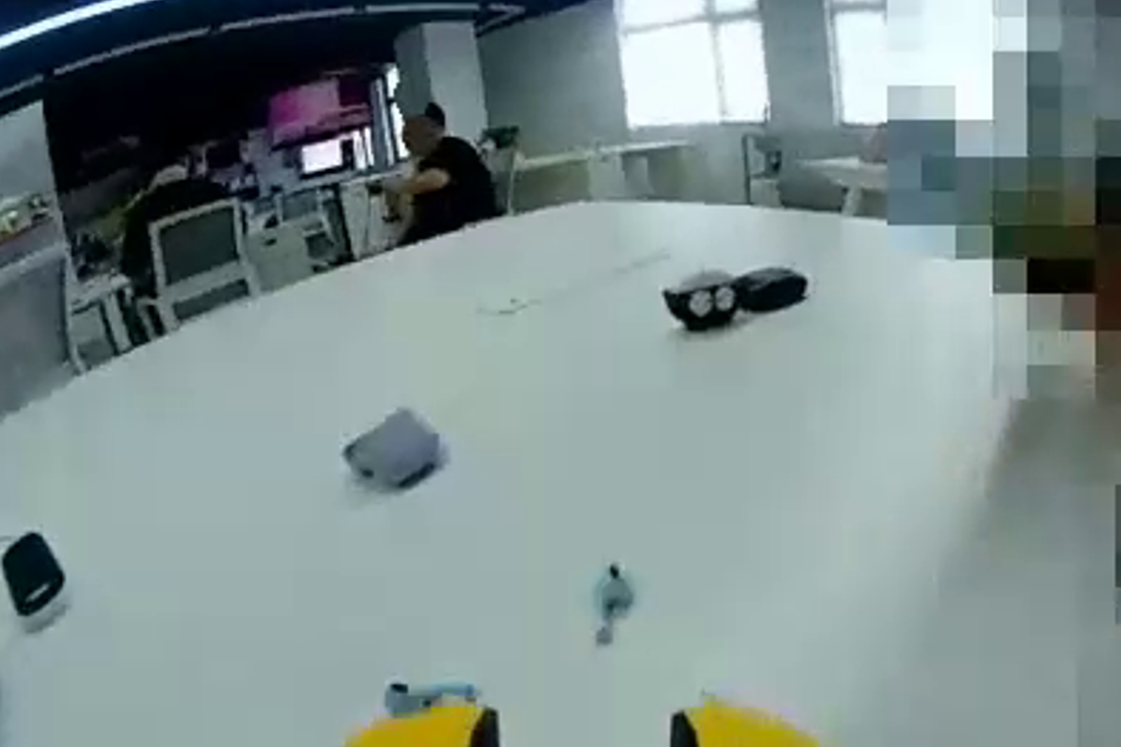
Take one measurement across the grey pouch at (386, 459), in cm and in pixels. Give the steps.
True span ≈ 5.2 cm
Edges: (361, 477), (432, 429)
Apparent span = √((432 − 361)² + (477 − 429)²) = 86 px
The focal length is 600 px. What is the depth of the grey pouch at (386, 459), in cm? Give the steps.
Depth = focal length × true span / apparent span = 600 × 5.2 / 86 = 36.3 cm
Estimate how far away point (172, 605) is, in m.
0.262
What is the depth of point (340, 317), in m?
0.731
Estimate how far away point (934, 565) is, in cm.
23.1
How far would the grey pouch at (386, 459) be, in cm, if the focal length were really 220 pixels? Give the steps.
Depth = focal length × true span / apparent span = 220 × 5.2 / 86 = 13.3 cm
